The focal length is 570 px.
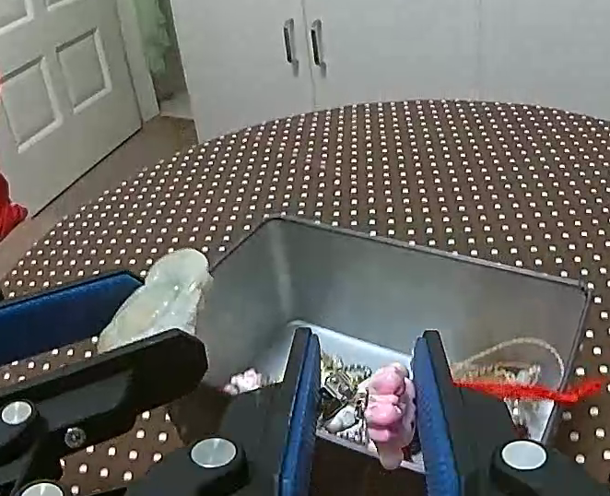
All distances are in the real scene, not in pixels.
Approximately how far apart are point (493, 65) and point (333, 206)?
704 millimetres

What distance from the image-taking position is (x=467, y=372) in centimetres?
23.4

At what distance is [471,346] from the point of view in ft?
0.761

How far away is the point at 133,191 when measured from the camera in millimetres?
435

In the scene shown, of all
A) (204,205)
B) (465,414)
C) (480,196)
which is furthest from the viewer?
(204,205)

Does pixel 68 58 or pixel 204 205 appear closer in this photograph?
pixel 204 205

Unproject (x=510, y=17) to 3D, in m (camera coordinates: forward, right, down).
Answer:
(0.867, 0.344, -0.391)

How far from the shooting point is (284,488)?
79 millimetres

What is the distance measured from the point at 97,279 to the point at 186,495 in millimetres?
100

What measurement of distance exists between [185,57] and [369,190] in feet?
3.636

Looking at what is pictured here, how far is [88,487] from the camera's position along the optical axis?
8.76 inches

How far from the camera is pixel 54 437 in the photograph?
10.8 centimetres

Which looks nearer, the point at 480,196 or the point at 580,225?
the point at 580,225

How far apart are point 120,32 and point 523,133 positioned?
215.6 cm

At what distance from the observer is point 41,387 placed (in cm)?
11.4

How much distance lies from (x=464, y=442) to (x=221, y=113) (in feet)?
4.473

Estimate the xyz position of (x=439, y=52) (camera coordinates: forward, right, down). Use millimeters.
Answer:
(978, 242, -357)

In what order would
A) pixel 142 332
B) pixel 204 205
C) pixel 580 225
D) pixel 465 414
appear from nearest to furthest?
pixel 465 414, pixel 142 332, pixel 580 225, pixel 204 205

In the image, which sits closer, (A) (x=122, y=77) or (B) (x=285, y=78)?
(B) (x=285, y=78)

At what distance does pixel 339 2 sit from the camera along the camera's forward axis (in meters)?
1.036

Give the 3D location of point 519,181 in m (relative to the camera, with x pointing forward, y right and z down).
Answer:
(0.369, 0.146, -0.045)

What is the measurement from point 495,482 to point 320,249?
0.578 ft

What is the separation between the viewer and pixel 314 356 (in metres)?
0.113
